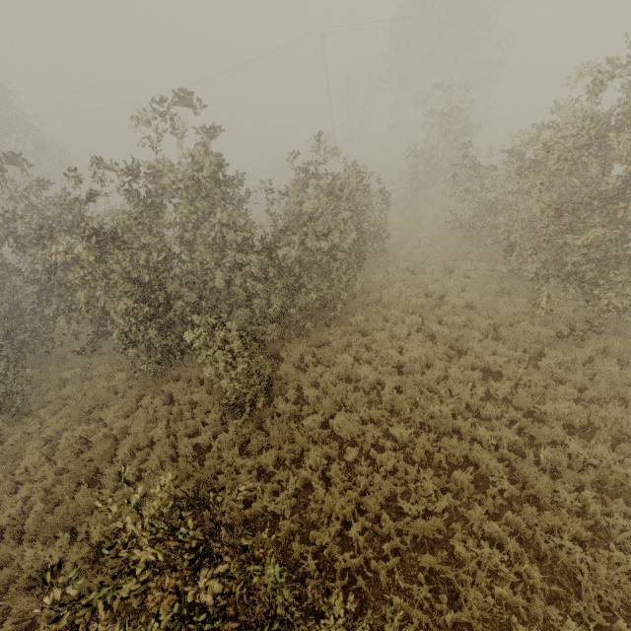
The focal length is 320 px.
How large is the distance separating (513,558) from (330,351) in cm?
613

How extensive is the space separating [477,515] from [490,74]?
114 ft

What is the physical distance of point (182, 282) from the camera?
9.68m

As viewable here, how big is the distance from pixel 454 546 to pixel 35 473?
34.8 ft

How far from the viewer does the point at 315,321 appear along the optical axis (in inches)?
439

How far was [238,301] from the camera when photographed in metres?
10.5

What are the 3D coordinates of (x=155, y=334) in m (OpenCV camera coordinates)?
(-4.76, 0.57, 9.38)

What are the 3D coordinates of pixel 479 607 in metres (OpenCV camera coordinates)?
(2.59, 4.61, 4.98)

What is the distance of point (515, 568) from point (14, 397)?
1515cm

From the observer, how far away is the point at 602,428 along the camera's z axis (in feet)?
22.9

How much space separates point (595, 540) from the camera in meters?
5.47

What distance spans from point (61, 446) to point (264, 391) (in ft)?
20.7

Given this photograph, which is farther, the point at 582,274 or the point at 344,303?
the point at 344,303

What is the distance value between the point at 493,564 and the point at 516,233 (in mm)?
9548

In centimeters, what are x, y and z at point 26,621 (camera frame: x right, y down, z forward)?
(-520, 550, 567)

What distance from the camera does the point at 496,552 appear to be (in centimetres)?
517

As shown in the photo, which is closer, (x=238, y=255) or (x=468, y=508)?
(x=468, y=508)

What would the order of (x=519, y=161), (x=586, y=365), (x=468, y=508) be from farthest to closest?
(x=519, y=161) → (x=586, y=365) → (x=468, y=508)

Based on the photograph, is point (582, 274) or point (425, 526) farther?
point (582, 274)

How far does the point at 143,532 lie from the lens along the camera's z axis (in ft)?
10.7

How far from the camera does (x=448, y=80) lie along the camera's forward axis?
101 ft

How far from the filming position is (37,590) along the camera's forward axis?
6.41 m

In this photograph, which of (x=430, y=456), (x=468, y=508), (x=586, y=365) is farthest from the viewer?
(x=586, y=365)
